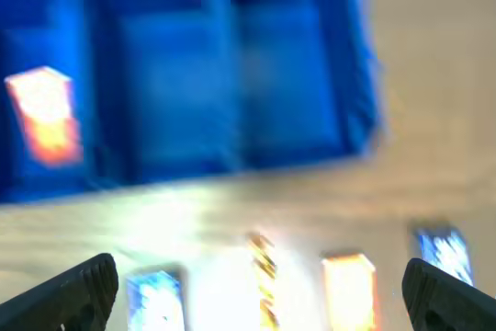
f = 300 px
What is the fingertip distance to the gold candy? roughly 17.9 centimetres
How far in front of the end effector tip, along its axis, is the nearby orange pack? roughly 12.4 centimetres
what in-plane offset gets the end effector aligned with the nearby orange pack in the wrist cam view right by 7.7 centimetres, down by 14.5 centimetres
